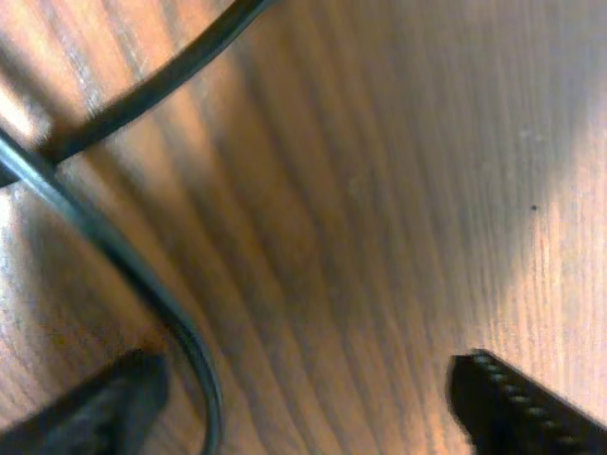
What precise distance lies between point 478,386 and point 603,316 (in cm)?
14.4

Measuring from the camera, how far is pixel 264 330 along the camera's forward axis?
0.11 metres

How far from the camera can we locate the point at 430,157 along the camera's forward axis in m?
0.11

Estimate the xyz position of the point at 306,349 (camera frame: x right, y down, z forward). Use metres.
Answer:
(0.001, 0.035, 0.117)

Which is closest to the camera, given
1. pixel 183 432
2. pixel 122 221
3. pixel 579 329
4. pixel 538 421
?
pixel 538 421

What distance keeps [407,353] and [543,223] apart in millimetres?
67

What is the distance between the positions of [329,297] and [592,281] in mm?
130

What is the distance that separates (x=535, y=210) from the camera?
0.14 meters

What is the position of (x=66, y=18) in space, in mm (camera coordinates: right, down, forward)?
(-41, -36, 71)

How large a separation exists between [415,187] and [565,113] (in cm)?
6.2

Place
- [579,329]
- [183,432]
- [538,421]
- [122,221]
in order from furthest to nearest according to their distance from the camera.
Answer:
[579,329] > [183,432] > [122,221] > [538,421]

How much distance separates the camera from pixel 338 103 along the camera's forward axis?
97 mm

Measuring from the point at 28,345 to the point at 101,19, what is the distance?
0.218 ft

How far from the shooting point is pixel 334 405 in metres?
0.13

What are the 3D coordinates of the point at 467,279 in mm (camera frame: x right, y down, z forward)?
(55, 18, 137)

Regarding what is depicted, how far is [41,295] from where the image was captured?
0.08 metres

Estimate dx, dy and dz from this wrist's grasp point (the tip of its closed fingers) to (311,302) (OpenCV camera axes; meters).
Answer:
(0.002, -0.013, 0.017)

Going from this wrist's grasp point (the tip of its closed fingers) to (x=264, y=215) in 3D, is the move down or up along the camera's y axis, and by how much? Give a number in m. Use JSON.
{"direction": "up", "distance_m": 0.037}

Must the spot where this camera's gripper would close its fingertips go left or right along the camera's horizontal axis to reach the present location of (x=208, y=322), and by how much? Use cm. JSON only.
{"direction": "left", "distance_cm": 2.4}

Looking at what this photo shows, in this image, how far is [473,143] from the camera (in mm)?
119

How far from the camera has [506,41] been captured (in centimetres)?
11.2

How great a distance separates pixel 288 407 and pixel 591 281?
0.458 feet

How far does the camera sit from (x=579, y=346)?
0.609 feet

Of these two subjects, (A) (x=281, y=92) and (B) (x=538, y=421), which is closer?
(B) (x=538, y=421)

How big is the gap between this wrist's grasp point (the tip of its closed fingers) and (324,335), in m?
0.02

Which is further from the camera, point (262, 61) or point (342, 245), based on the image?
point (342, 245)

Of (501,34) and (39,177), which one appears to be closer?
(39,177)
